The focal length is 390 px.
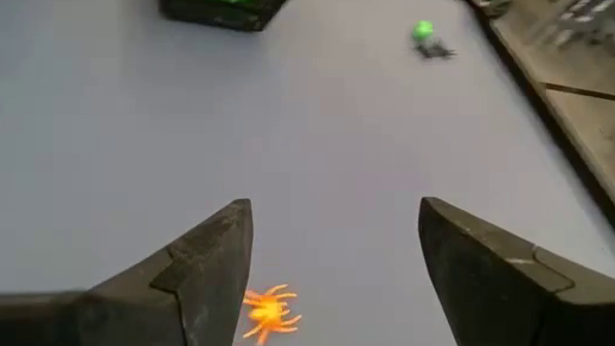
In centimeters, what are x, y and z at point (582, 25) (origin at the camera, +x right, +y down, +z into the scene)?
(219.3, -117.7, 304.3)

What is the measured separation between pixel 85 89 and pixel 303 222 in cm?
15.9

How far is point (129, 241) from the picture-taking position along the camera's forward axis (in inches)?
7.78

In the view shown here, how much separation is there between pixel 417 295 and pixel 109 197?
0.20 meters

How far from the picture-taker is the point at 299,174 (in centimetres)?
26.8

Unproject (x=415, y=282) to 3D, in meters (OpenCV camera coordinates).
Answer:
(0.072, 0.073, 0.262)

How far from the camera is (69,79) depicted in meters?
0.23

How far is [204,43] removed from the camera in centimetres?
29.7

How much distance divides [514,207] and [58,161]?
1.173ft

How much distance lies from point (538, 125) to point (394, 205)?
0.933 ft

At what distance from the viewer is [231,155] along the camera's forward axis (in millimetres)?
252

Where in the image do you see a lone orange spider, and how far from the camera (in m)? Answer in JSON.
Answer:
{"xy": [268, 308], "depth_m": 0.210}

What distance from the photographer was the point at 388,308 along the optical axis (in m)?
0.24

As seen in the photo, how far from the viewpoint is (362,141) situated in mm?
313

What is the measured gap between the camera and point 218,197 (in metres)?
0.23

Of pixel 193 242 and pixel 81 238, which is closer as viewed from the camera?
pixel 193 242

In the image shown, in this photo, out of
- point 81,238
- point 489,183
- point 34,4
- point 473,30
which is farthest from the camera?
point 473,30

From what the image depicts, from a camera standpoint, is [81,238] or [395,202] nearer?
[81,238]
